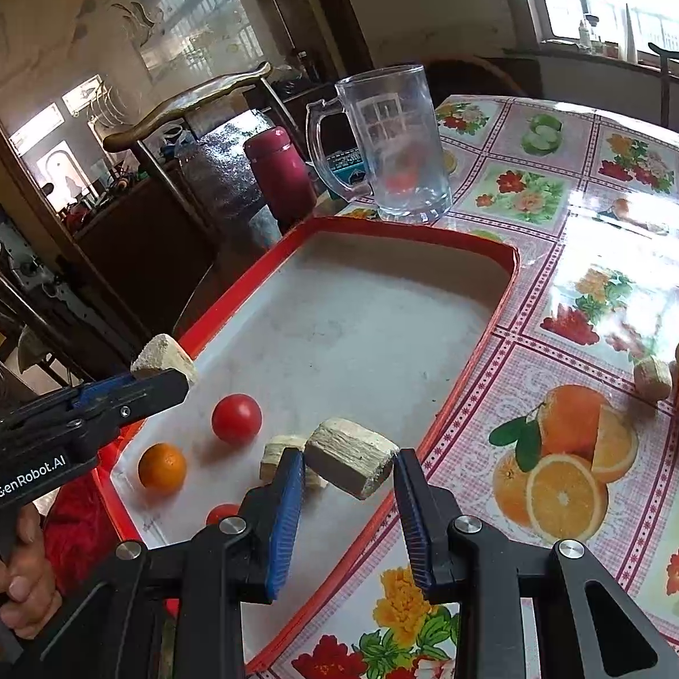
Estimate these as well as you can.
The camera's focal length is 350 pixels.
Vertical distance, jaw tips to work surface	5.8 cm
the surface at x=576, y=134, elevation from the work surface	4.1 cm
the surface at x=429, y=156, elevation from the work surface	6.1 cm
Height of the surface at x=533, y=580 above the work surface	8.8 cm
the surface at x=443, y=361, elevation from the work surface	0.0 cm
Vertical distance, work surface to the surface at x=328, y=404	0.0 cm
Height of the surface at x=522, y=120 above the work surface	4.7 cm
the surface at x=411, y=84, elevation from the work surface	13.2 cm
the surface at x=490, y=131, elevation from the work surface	3.7 cm
